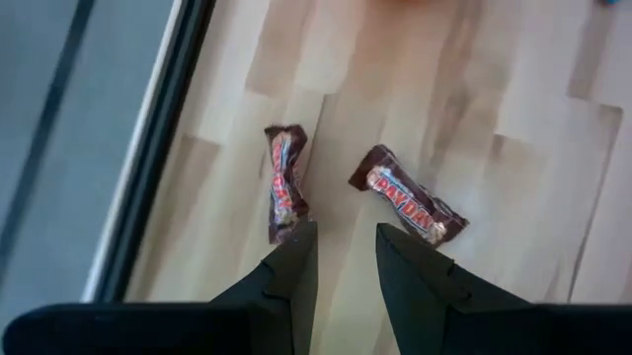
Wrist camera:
**how far do I still have to push forward to be even with the brown candy bar at (431,221)
In centimeters, please. Leave out the unit.**
12.1

**Sideways adjustment for the brown candy bar at (431,221), in centimeters? Leave out the unit. Count right as positive.**
7.5

